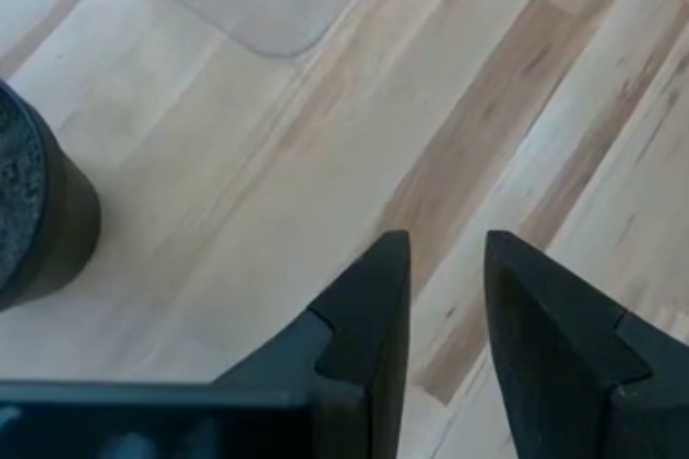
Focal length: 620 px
Fingertips to the dark round plant pot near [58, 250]: how far? I need it in cm. Just the number.
Answer: 24.5
